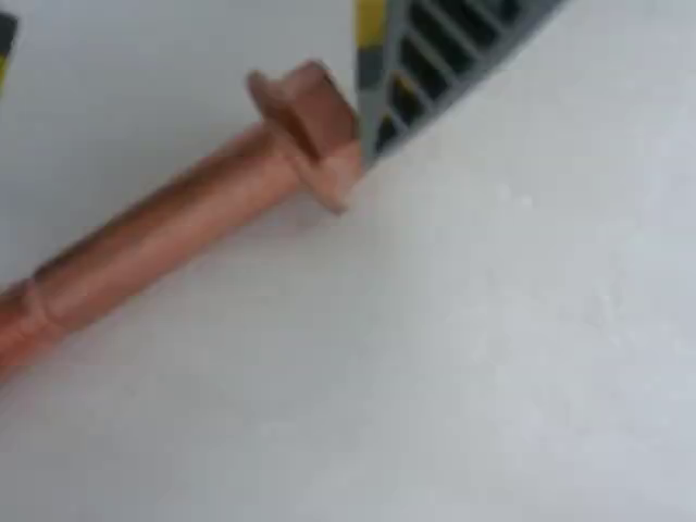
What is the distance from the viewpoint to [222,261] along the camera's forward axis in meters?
0.14

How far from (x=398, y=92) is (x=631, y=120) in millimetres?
97

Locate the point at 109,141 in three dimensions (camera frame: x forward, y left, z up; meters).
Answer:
(0.132, 0.060, 0.030)

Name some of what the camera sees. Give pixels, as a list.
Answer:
- copper bolt [163, 233]

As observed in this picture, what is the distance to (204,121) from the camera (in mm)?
134

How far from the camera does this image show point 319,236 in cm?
14.3

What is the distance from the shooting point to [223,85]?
133mm

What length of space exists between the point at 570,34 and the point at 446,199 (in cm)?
5.8

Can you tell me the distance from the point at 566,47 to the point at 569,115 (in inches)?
0.75

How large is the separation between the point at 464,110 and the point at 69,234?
0.12 meters

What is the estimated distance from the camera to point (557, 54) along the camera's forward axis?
142mm

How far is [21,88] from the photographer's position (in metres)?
0.13

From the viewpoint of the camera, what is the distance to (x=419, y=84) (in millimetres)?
84

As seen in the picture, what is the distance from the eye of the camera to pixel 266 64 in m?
0.13

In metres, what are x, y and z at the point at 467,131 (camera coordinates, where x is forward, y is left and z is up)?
(0.142, -0.038, 0.036)
